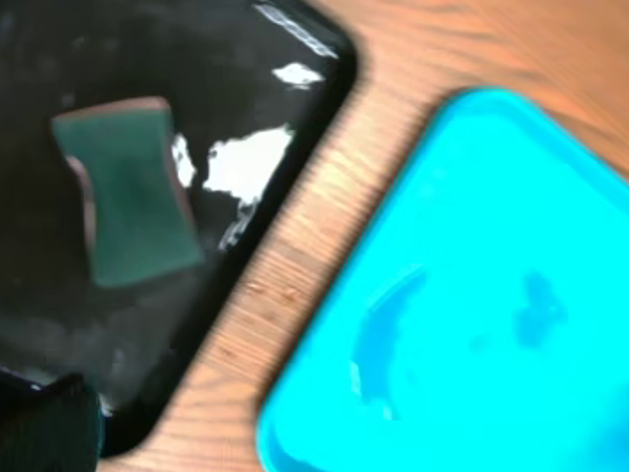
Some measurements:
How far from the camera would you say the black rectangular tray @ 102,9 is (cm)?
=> 31.2
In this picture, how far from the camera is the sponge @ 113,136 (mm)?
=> 313
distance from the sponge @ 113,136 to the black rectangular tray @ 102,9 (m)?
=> 0.069
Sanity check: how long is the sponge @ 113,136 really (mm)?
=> 98
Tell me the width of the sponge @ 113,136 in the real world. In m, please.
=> 0.049
